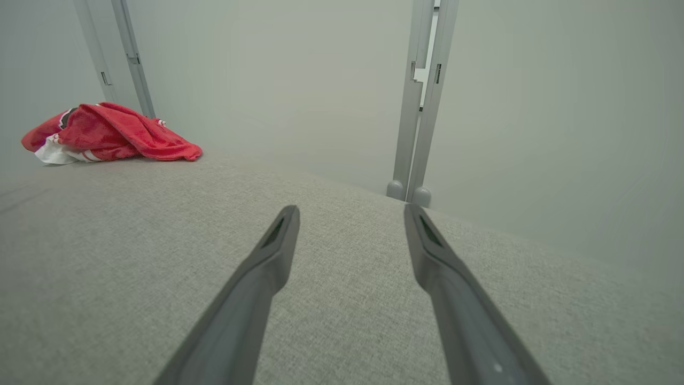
farther of the surface at (69, 53) and the garment at (107, 137)	The surface at (69, 53).
depth order the surface at (602, 93) vs the surface at (601, 222) - farther	The surface at (601, 222).
camera depth of the surface at (136, 189)	11.6 inches.
